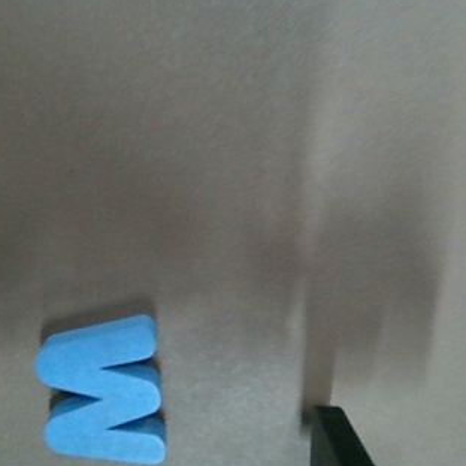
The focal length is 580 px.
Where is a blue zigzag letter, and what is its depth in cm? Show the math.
Position in the image: (106, 424)
Edge pixels: (93, 325), (106, 459)
Size in pixels = √((106 − 93)² + (459 − 325)²) = 135 px
Actual size ≈ 3.6 cm
Distance from the camera = focal length × actual size / size in pixels = 580 × 3.6 / 135 = 15.5 cm
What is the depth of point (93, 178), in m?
0.142
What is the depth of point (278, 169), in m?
0.140
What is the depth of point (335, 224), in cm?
14.2
